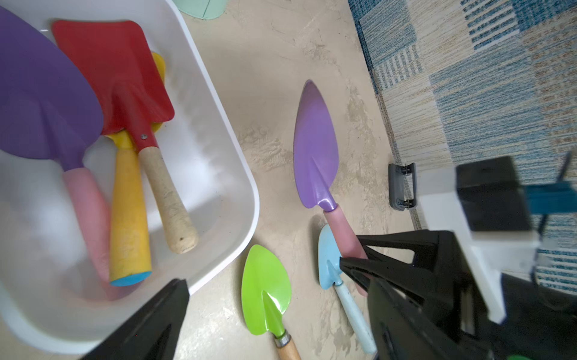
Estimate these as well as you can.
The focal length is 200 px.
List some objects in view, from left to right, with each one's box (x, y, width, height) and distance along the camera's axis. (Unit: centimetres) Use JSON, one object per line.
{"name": "white plastic bin", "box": [0, 0, 259, 354], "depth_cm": 13.5}
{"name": "red shovel", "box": [52, 20, 146, 234], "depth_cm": 18.0}
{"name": "yellow trowel", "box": [106, 52, 60, 234], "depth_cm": 13.9}
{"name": "green trowel", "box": [241, 245, 60, 115], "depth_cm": 25.1}
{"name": "light blue trowel", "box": [319, 224, 58, 130], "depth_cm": 31.6}

